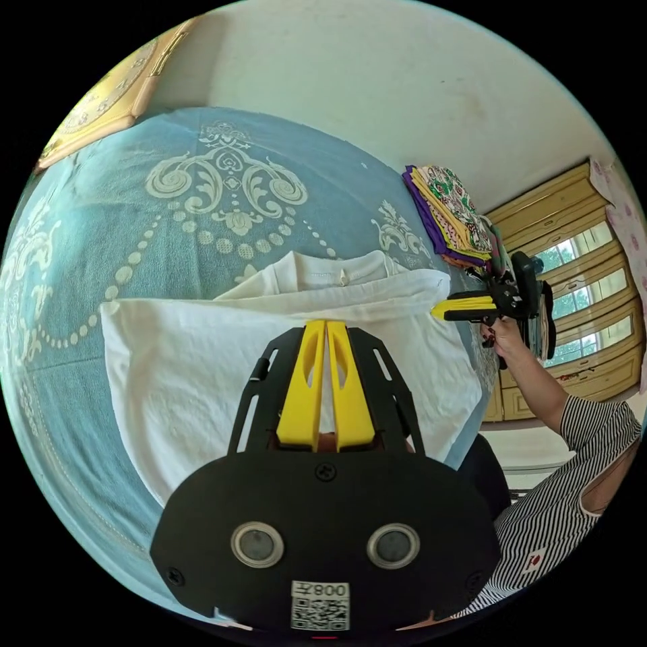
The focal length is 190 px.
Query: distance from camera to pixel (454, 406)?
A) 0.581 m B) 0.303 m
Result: B)
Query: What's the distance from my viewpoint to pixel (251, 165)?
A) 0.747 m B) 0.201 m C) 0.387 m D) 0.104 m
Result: B)
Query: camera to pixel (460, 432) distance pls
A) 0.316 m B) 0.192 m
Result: A)
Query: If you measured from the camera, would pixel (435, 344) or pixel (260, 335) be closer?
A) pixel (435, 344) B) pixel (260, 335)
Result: B)
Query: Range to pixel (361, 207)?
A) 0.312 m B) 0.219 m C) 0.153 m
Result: A)
